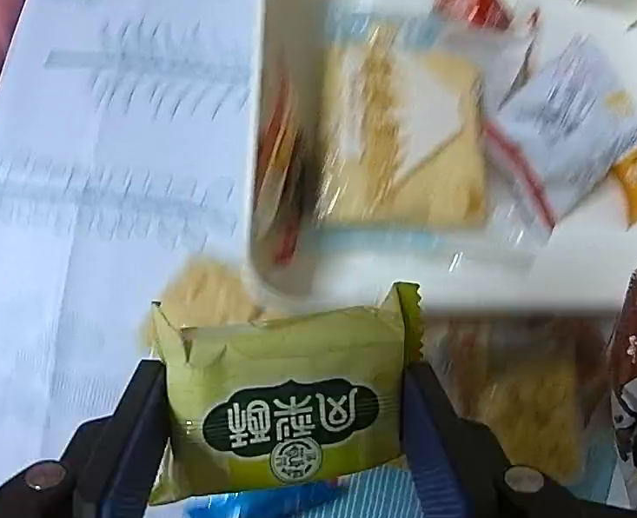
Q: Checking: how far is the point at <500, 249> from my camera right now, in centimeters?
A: Looks like 31.5 cm.
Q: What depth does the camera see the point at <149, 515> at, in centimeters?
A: That's 26.7 cm.
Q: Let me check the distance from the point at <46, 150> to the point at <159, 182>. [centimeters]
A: I'd say 7.3 cm.
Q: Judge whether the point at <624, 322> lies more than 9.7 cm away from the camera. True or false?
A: True.
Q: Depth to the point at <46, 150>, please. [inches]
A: That's 11.0 in.
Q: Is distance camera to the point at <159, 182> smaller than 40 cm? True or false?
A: True.
